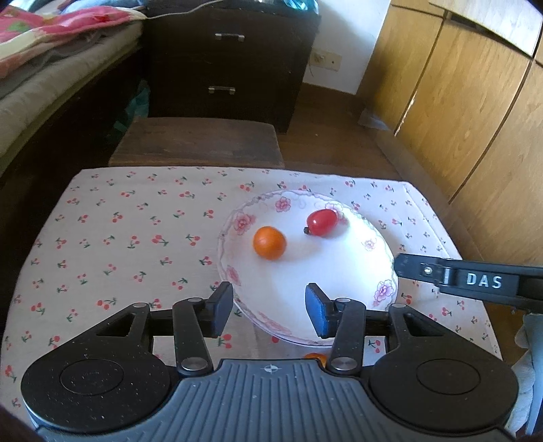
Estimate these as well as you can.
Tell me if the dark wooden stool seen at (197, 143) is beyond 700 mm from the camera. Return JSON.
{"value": false}
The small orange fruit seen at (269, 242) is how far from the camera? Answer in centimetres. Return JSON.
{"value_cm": 24.5}
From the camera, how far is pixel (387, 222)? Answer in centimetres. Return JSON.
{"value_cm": 34.8}
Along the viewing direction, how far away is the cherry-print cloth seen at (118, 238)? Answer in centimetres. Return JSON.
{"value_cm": 24.5}
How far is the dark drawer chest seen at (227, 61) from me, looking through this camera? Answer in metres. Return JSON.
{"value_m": 0.703}
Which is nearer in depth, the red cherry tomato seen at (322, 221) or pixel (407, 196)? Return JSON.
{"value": "red cherry tomato seen at (322, 221)"}
